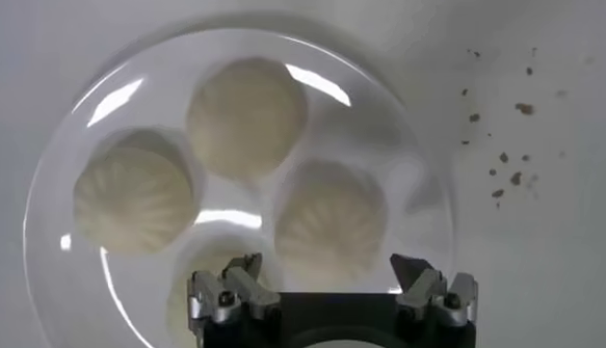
**What is the Euclidean distance between pixel (117, 100) and pixel (604, 131)? Answer in mm. A rough figure will do.**
380 mm.

**Determine whether pixel (322, 310) is positioned farther from the camera than pixel (604, 131). Return a boolean.**
False

**Measure the straight-line distance from pixel (113, 114) to pixel (412, 201). Answer in mm. A rough figure will do.**
233 mm.

**Please estimate how far pixel (322, 310) lies from pixel (555, 279). Answer in mm. A rough figure will do.**
239 mm.

